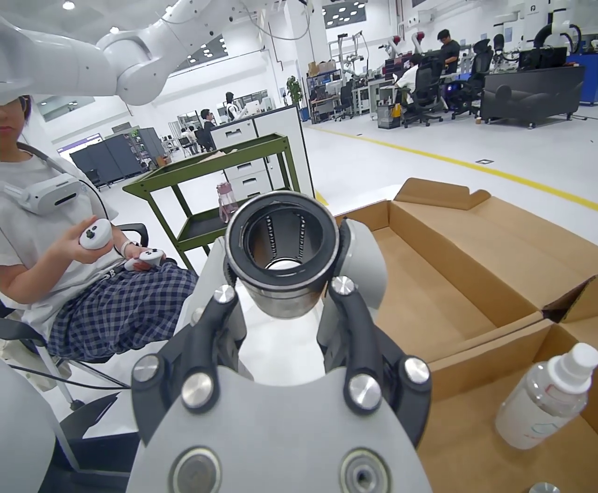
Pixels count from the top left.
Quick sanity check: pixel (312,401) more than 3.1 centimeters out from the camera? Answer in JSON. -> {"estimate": true}
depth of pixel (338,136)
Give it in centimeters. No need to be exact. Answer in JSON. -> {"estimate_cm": 465}
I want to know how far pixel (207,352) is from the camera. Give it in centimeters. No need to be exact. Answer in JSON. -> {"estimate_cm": 7}
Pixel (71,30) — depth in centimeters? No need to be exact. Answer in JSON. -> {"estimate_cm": 405}
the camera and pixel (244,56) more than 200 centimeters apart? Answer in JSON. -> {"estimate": true}
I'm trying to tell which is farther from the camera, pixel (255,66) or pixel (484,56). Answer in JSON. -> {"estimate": "pixel (255,66)"}
